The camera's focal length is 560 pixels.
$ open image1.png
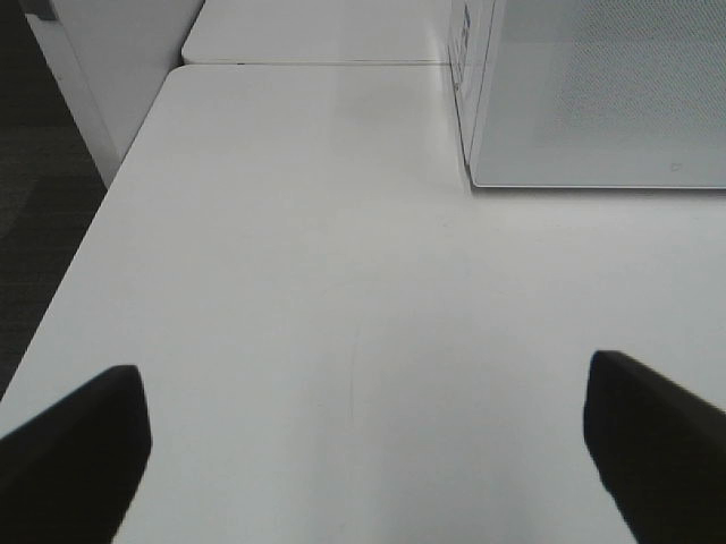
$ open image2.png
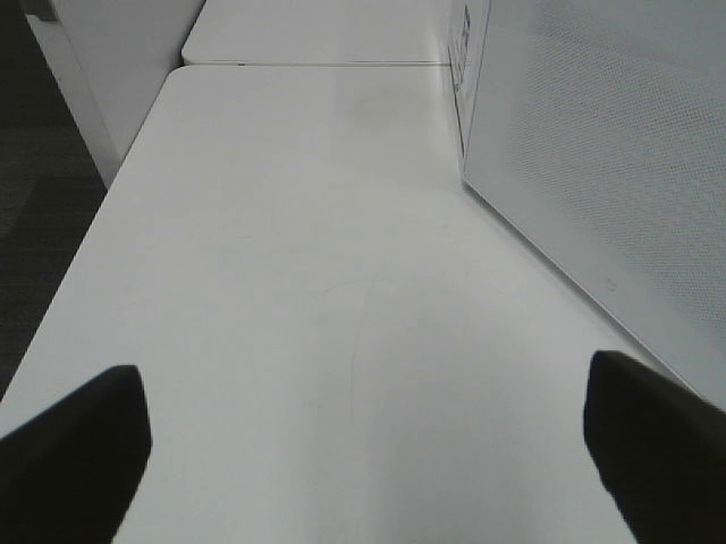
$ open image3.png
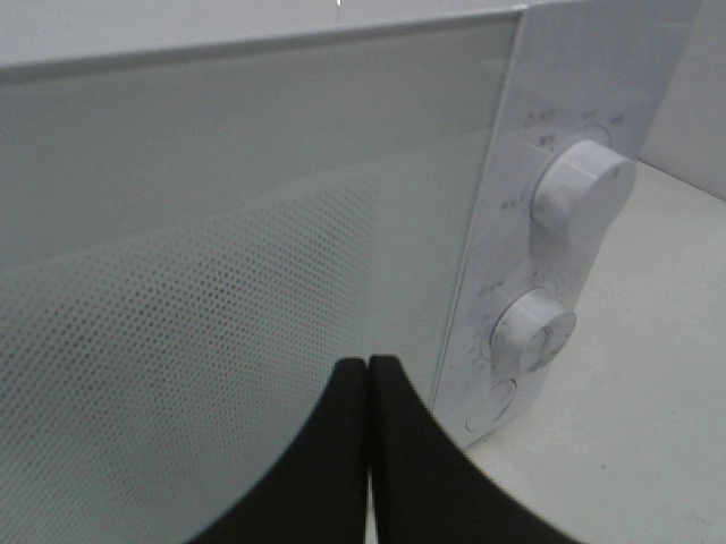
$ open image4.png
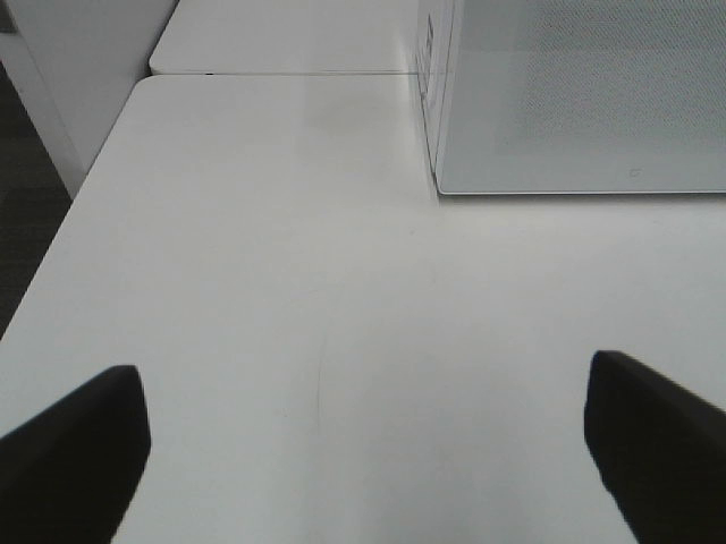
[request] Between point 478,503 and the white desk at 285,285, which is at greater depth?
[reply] The white desk at 285,285
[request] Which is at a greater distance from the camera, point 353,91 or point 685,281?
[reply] Point 353,91
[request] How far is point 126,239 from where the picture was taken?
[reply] 49.9 cm
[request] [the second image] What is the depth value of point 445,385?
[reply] 40.0 cm
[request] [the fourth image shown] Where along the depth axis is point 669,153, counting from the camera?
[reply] 48.5 cm
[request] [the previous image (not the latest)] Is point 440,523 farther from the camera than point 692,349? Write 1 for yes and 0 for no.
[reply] 0
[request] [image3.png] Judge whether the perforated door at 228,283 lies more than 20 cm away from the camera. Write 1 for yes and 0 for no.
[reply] 0
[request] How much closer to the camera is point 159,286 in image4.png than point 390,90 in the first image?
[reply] 19.5 cm
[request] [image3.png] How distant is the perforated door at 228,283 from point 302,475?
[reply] 6.1 cm
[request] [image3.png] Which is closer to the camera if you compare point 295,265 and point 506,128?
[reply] Point 295,265
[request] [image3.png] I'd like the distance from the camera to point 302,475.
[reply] 7.6 cm
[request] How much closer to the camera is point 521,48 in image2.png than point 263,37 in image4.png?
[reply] 34.0 cm
